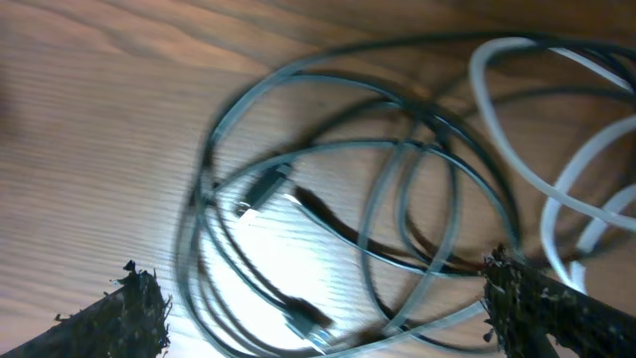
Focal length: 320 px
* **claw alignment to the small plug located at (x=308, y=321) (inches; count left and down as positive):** 0.2, 3.7
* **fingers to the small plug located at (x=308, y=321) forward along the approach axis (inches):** 2.9
